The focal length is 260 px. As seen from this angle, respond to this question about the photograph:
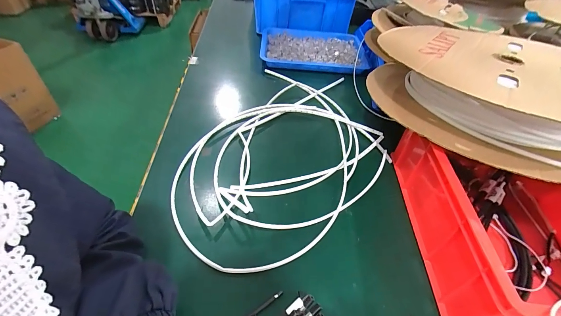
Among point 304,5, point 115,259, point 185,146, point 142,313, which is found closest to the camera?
point 142,313

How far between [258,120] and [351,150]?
0.210 m

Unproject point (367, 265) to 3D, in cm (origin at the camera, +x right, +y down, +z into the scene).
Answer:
(12.8, 16.0, 38.9)

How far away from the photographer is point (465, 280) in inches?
11.98

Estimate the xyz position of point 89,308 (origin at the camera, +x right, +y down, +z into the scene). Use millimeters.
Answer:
(-156, 123, 214)

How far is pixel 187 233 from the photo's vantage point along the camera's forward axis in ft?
1.281

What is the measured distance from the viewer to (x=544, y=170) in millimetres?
340

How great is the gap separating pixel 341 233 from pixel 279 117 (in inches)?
11.76

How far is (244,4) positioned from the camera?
4.217ft

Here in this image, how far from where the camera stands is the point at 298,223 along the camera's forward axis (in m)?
0.414

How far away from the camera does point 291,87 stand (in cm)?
68.5

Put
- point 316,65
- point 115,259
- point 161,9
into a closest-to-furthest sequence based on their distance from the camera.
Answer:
1. point 115,259
2. point 316,65
3. point 161,9

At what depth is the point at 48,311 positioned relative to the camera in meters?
0.178

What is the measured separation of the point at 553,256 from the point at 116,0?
9.706 feet

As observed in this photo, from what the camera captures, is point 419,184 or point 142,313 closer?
point 142,313

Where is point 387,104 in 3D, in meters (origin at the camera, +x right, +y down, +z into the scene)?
(0.186, -0.093, 0.456)

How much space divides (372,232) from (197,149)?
0.344 metres

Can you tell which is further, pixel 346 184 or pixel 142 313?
pixel 346 184

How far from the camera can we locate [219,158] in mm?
502

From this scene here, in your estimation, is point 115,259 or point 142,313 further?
point 115,259

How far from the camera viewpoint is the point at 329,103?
650mm

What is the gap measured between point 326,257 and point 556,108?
36.3 centimetres

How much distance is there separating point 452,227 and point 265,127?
38.4cm
